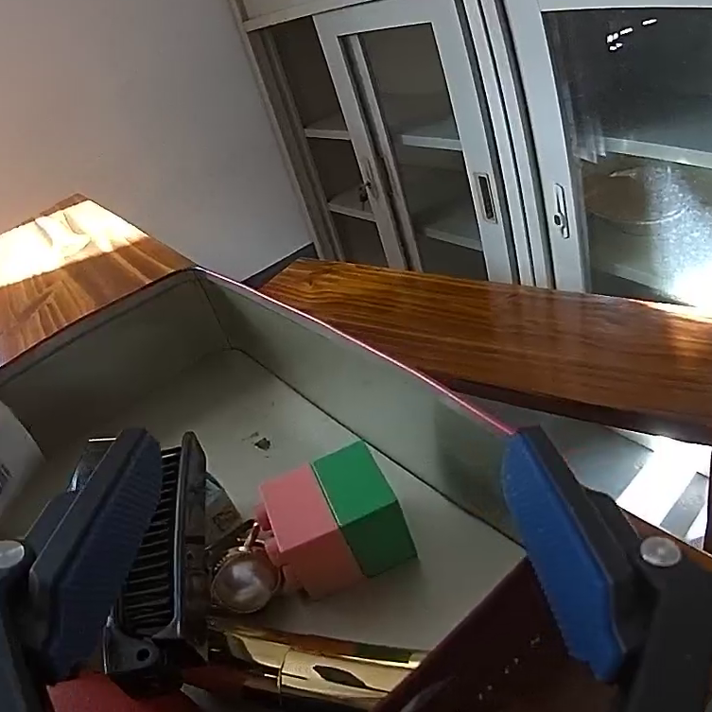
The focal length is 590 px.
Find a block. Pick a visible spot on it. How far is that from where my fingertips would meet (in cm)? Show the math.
Where the fingertips would meet: at (334, 445), depth ≈ 12.9 cm
Block: at (360, 497), depth ≈ 16.8 cm
Forward = object depth − fingertip depth = 16.8 − 12.9 = 3.9 cm
Right of the fingertips ≈ 0.8 cm
Down from the fingertips ≈ 2.8 cm
Straight-line distance = √(forward² + right² + down²) = √(3.9² + 0.8² + 2.8²) = 4.9 cm
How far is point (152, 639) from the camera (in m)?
0.123
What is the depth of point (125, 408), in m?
0.301
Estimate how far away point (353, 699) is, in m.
0.124
